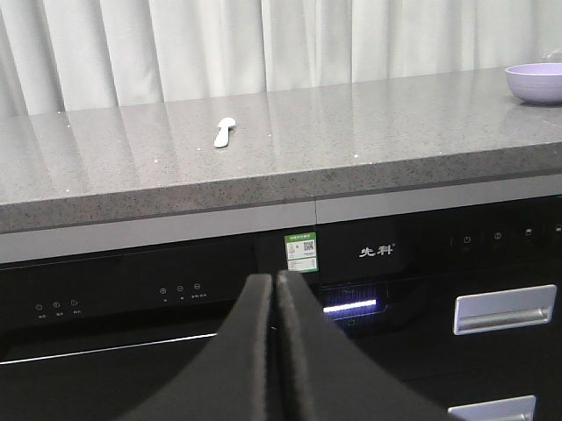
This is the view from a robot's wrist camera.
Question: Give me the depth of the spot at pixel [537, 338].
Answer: The spot at pixel [537, 338] sits about 73.3cm away.

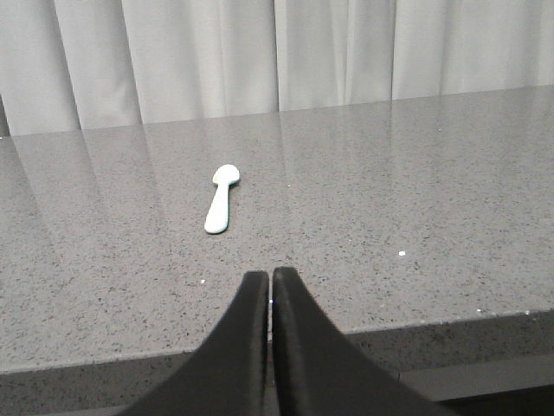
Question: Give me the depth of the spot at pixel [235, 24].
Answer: The spot at pixel [235, 24] sits about 79.7cm away.

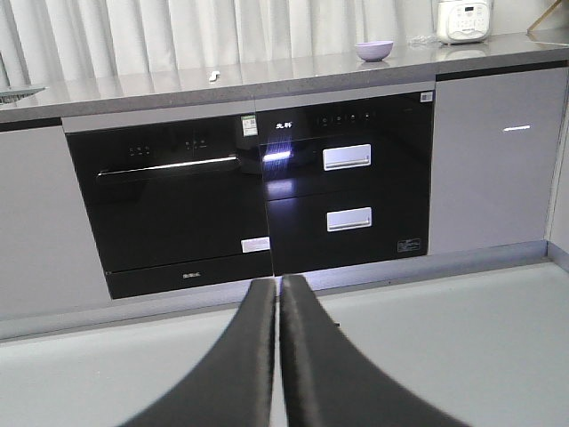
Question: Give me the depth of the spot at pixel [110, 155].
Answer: The spot at pixel [110, 155] sits about 138.2cm away.

